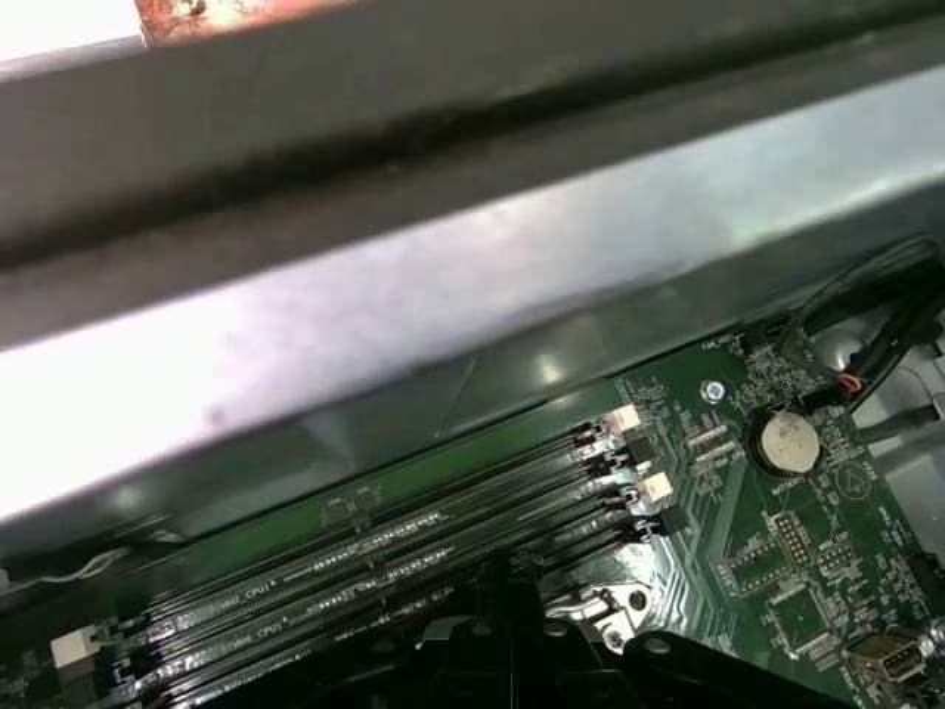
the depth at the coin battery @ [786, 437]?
18.5 cm
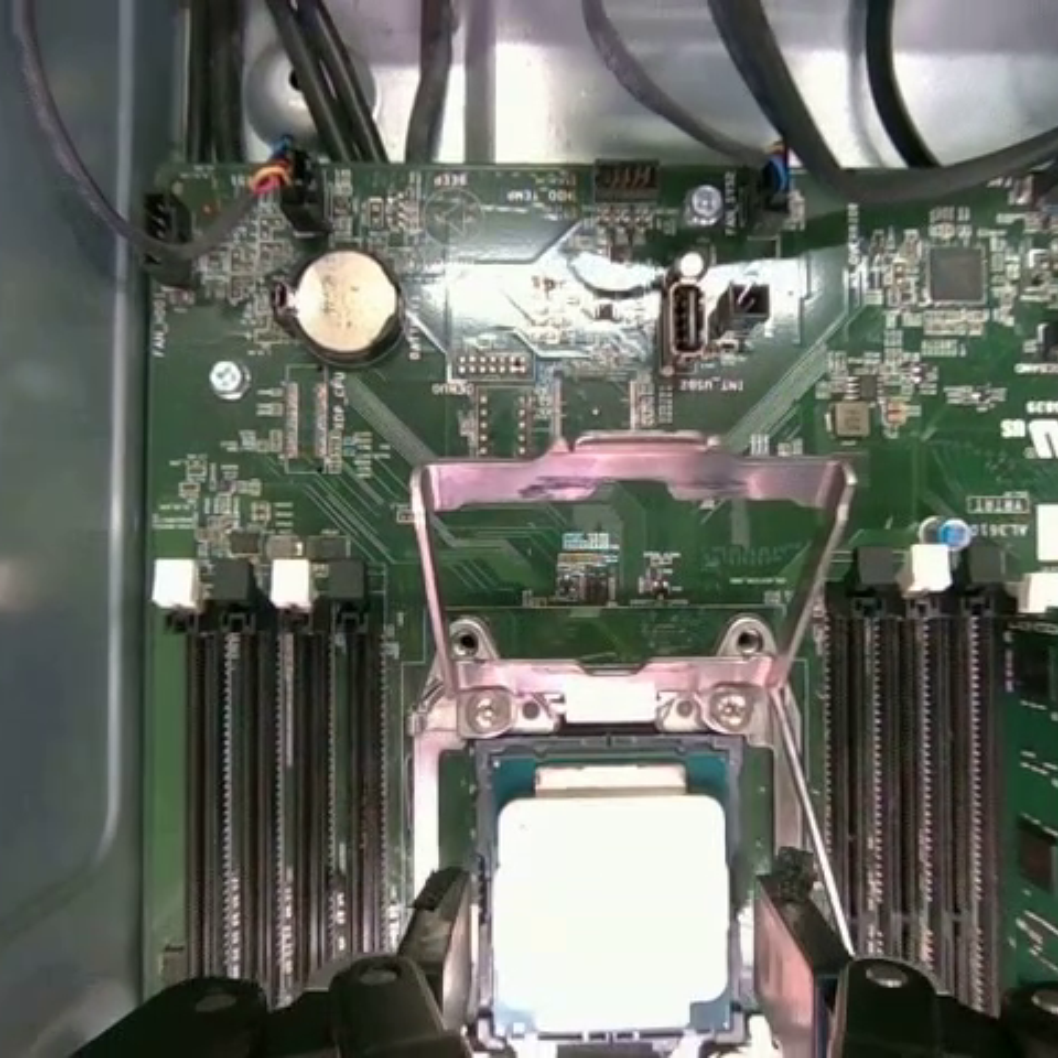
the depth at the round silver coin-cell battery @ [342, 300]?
16.8 cm
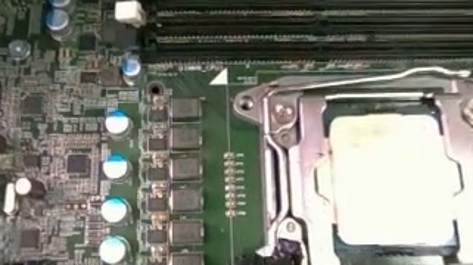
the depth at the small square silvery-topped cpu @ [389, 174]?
19.8 cm
